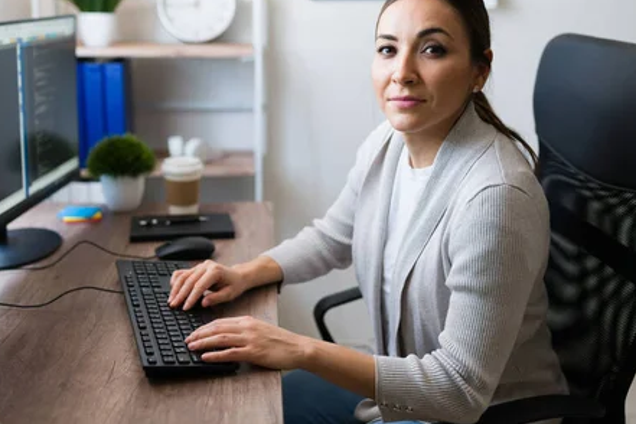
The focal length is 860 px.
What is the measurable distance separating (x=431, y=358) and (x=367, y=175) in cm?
47

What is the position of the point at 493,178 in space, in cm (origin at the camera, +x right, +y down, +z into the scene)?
(27, -5, 132)

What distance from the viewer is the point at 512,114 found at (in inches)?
110

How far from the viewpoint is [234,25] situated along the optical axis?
266cm

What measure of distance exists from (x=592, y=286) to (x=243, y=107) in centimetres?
150

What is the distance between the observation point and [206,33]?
2521 mm

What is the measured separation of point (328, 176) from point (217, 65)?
0.51 metres

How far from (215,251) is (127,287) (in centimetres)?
31

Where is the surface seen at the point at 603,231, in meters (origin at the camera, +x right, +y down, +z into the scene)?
(0.47, 0.03, 1.44)

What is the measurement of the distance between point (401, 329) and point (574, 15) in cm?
161

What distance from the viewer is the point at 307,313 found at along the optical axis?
293 centimetres

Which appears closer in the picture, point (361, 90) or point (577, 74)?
point (577, 74)

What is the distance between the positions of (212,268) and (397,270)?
31 cm

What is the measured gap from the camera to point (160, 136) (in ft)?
8.95

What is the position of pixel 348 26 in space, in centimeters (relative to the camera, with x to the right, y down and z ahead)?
(9, -57, 266)

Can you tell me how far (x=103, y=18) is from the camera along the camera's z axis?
94.7 inches

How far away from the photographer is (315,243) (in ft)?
5.68

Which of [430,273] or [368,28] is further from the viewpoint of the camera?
[368,28]

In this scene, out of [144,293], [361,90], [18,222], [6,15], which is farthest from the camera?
[361,90]

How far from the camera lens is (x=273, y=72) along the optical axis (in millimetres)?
2702

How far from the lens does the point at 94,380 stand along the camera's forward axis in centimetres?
119

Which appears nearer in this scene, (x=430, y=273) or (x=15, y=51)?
(x=430, y=273)

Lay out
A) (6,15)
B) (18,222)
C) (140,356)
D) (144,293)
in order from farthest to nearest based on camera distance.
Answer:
(6,15), (18,222), (144,293), (140,356)
